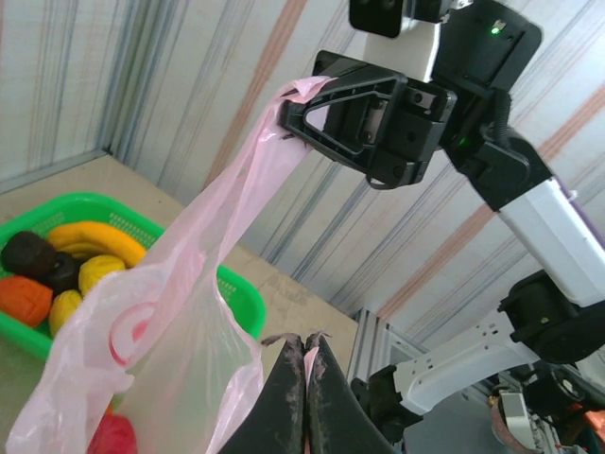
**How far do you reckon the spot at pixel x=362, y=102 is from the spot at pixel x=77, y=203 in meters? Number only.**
0.531

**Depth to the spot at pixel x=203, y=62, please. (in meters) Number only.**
0.756

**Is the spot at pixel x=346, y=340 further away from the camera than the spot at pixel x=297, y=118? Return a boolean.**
true

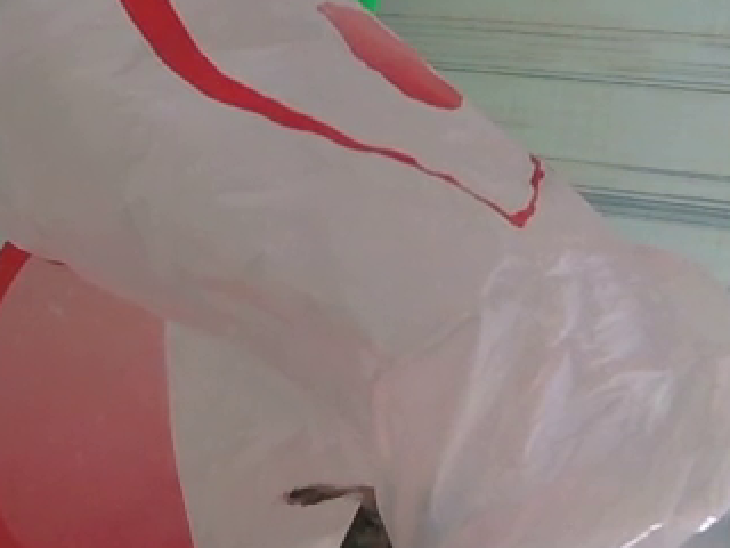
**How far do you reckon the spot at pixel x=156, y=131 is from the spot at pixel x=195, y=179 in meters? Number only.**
0.010

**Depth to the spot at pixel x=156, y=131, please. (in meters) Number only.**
0.123

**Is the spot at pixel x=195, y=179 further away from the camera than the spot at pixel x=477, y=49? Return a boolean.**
false

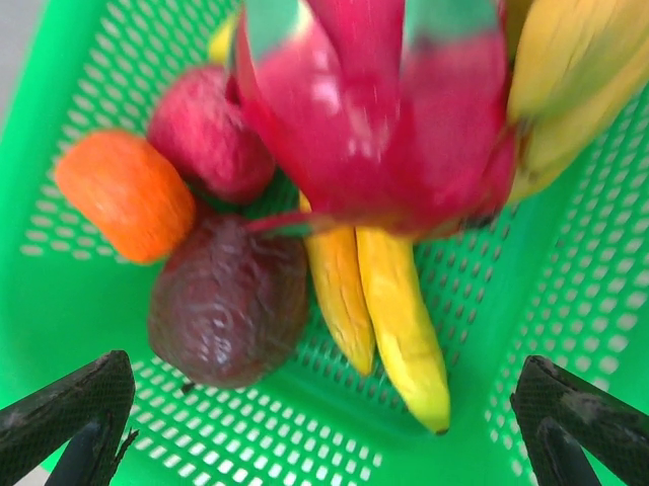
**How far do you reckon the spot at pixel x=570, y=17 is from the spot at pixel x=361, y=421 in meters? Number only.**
0.194

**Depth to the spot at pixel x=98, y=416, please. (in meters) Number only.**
0.080

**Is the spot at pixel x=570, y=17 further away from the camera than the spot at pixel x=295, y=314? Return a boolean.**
false

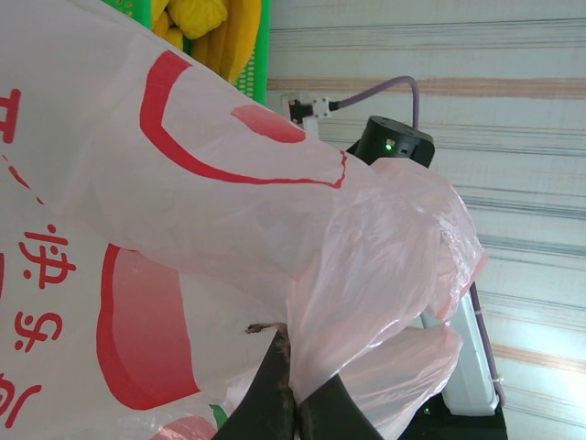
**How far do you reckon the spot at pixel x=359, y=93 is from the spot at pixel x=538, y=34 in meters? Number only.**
0.335

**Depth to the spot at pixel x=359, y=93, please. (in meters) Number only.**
0.760

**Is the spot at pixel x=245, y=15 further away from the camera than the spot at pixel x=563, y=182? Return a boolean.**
false

